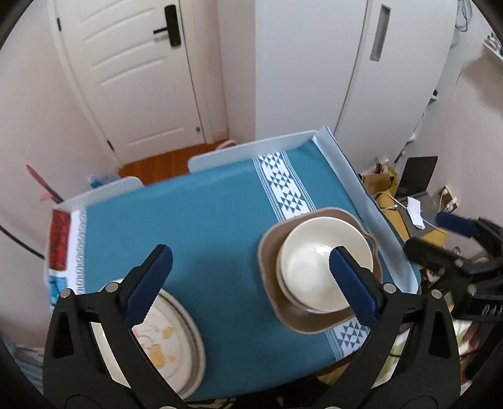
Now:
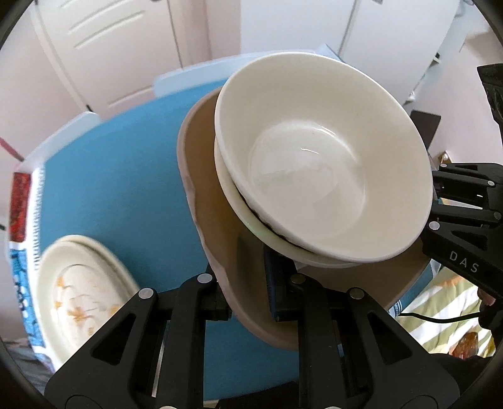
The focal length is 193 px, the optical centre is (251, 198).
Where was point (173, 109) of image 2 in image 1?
[205, 185]
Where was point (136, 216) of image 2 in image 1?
[182, 271]
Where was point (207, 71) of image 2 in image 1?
[232, 154]
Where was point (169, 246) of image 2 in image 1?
[209, 293]
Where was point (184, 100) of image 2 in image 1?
[214, 178]
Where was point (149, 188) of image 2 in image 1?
[191, 251]
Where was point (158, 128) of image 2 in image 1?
[194, 201]
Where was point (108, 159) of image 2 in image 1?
[153, 221]
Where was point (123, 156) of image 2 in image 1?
[166, 221]
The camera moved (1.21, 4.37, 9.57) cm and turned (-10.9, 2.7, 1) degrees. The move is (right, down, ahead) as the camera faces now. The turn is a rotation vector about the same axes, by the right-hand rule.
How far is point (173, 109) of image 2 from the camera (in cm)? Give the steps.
In image 1: (205, 185)
Lens distortion: too large to triangulate
Estimated depth ≈ 25.3 cm
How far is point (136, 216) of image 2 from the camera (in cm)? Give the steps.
In image 1: (182, 271)
Lens distortion: too large to triangulate
Estimated depth ≈ 19.8 cm
